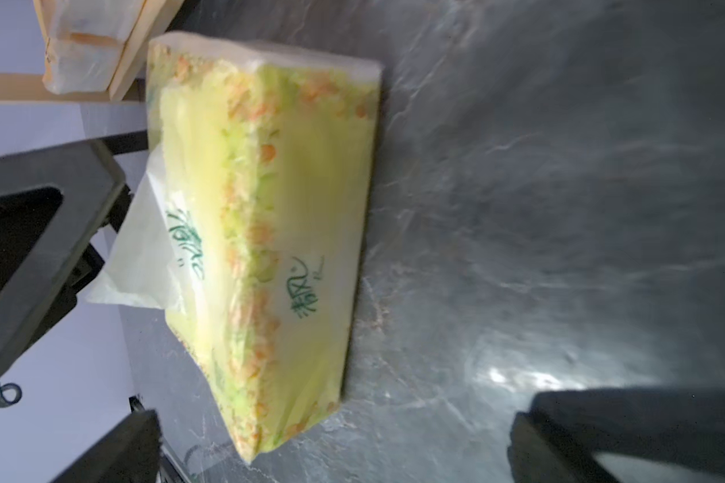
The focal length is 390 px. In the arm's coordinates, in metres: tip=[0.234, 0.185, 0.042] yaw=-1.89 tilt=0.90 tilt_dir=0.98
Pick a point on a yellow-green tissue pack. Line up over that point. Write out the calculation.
Yellow-green tissue pack: at (239, 239)
Spot straight below the gripper: (437, 383)
Gap right in the picture ≈ -0.035 m
Gap up in the picture ≈ 0.042 m
Picture right, in the arm's axes = (cos(yaw), sin(yaw)) = (cos(-1.89), sin(-1.89)) = (-0.314, -0.949)
Picture up, in the arm's axes = (-sin(yaw), cos(yaw)) = (0.949, -0.314)
Move = gap right × picture right + gap up × picture up = -0.035 × (-0.314, -0.949) + 0.042 × (0.949, -0.314) = (0.051, 0.020) m
New position = tip + move = (0.234, 0.185) + (0.051, 0.020) = (0.285, 0.205) m
Length of the move = √(0.051² + 0.020²) = 0.055 m
Lined up already (within 0.02 m)? 0.055 ≥ 0.02, so no
